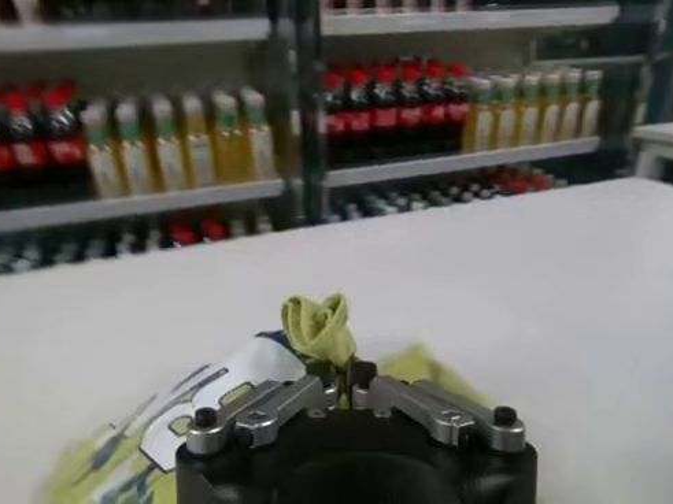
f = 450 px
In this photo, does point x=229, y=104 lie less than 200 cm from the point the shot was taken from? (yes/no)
Yes

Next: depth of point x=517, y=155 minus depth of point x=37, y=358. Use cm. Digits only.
92.7

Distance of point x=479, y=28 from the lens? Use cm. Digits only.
115.0

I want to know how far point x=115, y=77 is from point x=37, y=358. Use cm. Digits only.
101.6

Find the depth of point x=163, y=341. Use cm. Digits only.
40.1

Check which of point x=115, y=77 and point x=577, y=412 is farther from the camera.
point x=115, y=77

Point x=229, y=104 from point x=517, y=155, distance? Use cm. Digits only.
80.7

